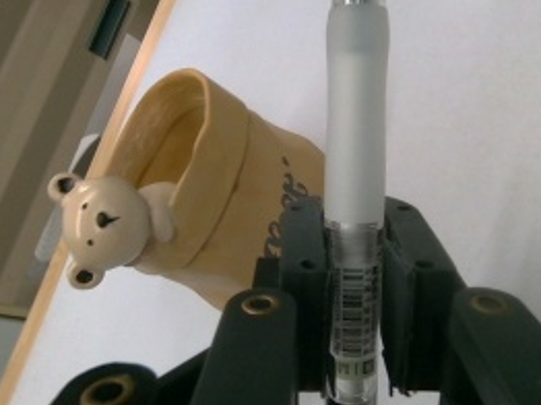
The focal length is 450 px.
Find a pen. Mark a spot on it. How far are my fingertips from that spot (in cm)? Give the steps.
Where the fingertips would meet: at (338, 238), depth ≈ 11.4 cm
Pen: at (358, 13), depth ≈ 8.1 cm
Ahead = object depth − fingertip depth = 8.1 − 11.4 = -3.3 cm
Right of the fingertips ≈ 0.1 cm
Down from the fingertips ≈ -4.3 cm
Distance = √(ahead² + right² + down²) = √((-3.3)² + 0.1² + (-4.3)²) = 5.4 cm
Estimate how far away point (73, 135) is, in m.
1.35
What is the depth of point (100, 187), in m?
0.13
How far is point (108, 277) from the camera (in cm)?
32.2
